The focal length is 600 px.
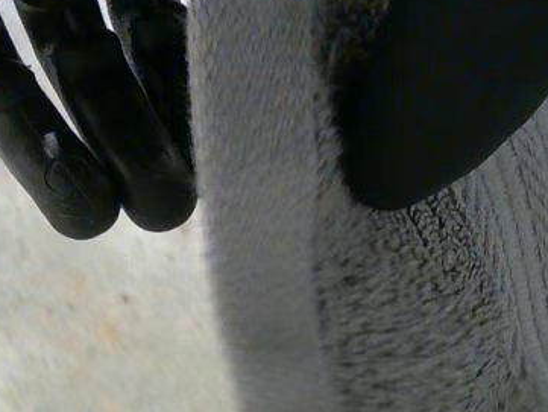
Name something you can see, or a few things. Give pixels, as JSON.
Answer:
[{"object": "grey towel", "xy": [465, 370]}]

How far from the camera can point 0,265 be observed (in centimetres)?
66.8

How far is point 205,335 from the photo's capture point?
621mm

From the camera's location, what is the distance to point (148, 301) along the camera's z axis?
2.092ft

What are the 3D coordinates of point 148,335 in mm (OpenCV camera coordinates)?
(-135, 138, 623)

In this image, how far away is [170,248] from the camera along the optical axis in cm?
66.1

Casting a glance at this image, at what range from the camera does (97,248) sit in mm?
667

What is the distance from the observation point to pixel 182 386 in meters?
0.598

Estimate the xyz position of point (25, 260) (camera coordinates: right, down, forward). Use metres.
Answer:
(-0.289, 0.063, 0.668)

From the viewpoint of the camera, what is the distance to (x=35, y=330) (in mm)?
633

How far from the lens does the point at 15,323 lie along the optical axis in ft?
2.095
